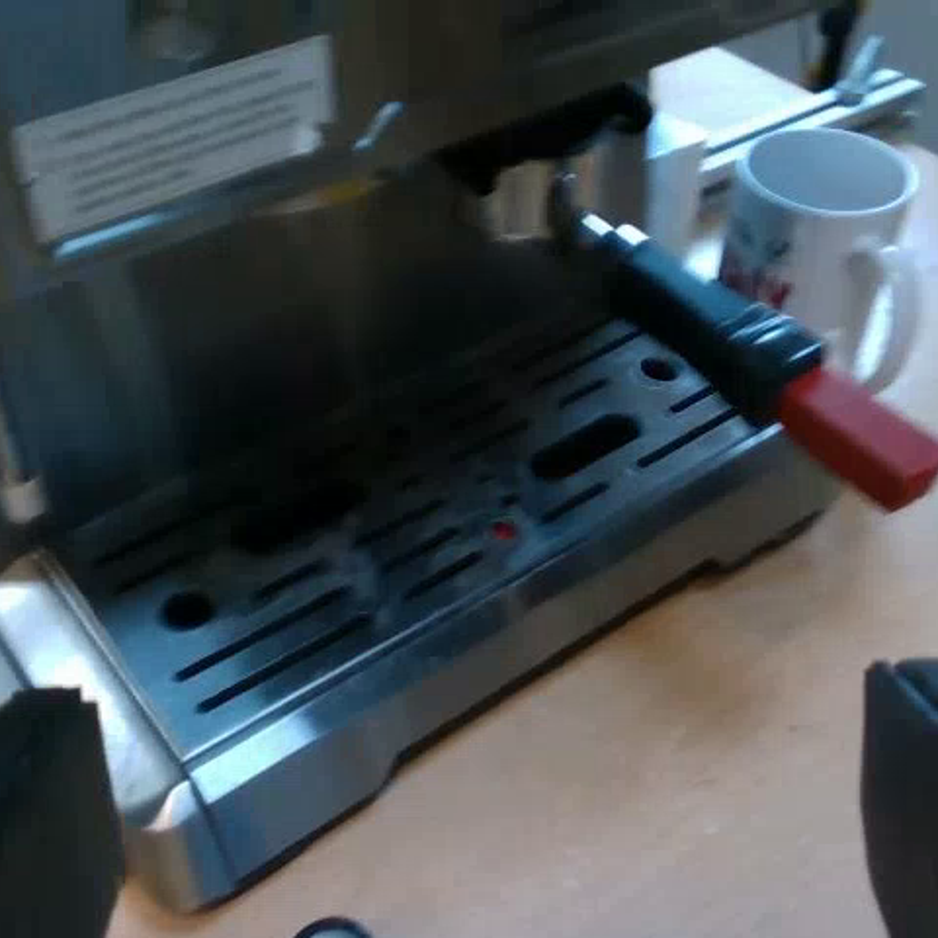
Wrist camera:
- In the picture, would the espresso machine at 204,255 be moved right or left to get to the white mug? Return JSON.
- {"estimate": "right"}
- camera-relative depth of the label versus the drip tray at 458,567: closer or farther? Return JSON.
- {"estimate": "closer"}
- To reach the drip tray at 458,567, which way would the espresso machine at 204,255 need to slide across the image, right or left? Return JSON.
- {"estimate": "right"}
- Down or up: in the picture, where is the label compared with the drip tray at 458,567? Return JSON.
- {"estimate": "up"}
